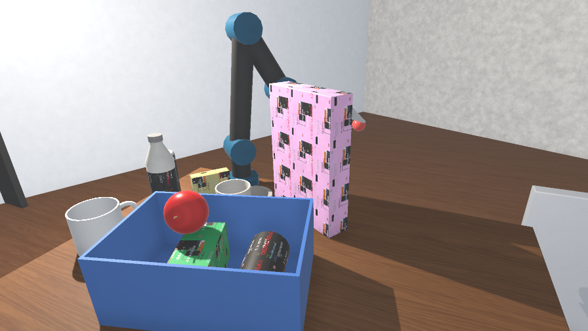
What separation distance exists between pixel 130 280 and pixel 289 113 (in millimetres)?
410

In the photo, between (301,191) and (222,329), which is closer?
(222,329)

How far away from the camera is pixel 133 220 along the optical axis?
0.553 meters

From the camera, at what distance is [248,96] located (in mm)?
807

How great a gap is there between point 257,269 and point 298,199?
0.149m

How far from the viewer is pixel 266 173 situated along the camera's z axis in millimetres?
2845

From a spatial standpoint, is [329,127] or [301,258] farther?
[329,127]

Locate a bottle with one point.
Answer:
(161,166)

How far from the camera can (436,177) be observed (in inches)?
105.43

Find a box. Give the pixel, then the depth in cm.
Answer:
(313, 149), 64.3 cm

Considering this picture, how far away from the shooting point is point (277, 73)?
804mm

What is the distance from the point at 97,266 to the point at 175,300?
11.3 cm

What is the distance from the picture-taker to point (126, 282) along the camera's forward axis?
44.6 cm

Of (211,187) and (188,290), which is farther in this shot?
(211,187)

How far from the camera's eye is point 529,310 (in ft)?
1.624

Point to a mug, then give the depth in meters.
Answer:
[95,226], 0.609 meters

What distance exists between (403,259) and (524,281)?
0.192 metres

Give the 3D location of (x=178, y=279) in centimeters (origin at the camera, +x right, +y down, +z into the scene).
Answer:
(-15.0, 14.9, 43.1)

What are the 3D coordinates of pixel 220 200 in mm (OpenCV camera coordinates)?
(-136, 64, 607)

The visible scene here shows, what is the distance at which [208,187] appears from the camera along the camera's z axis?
0.819 metres
